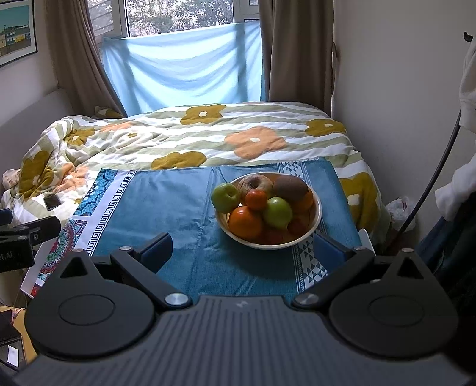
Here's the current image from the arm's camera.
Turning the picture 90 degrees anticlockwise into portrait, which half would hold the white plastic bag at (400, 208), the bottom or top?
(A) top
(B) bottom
A
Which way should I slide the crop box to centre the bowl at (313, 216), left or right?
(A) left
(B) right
B
